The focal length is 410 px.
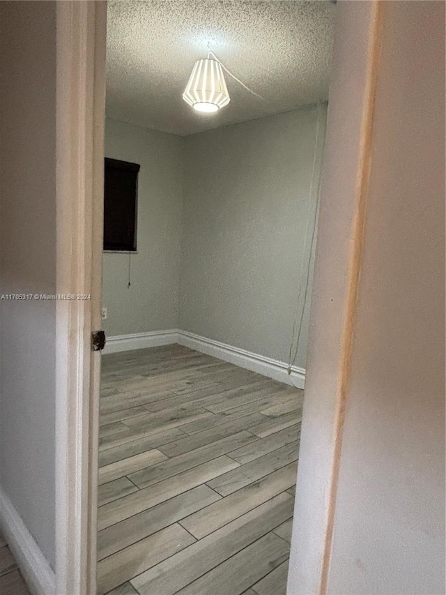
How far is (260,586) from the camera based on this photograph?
149cm

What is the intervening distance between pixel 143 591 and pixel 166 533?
29 centimetres

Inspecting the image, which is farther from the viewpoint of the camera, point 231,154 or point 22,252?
point 231,154

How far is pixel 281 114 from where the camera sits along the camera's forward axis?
354 cm

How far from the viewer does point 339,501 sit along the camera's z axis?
0.72 meters

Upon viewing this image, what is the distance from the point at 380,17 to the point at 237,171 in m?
3.45

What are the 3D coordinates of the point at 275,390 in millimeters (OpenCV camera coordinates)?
(450, 793, 3482)

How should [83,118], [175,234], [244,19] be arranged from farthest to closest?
1. [175,234]
2. [244,19]
3. [83,118]

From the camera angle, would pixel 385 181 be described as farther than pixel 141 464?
No

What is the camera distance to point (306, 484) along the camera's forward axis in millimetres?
760

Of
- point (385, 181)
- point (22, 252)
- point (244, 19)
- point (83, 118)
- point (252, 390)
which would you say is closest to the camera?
point (385, 181)

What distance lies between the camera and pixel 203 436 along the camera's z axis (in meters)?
2.60

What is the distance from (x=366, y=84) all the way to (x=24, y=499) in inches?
66.3

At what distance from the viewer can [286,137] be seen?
3525 mm

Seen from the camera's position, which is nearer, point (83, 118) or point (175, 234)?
point (83, 118)

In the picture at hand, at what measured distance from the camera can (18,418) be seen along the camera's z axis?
151 cm

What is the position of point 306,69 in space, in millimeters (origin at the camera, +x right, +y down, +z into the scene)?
(539, -1475, 2635)

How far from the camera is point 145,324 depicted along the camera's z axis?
4.52m

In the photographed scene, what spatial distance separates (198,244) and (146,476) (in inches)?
109

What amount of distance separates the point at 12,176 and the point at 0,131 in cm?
20

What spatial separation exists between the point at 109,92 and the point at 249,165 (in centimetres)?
136

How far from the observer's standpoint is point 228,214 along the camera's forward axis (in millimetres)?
4078

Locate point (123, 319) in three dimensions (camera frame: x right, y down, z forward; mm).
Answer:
(-1052, 229, 4312)
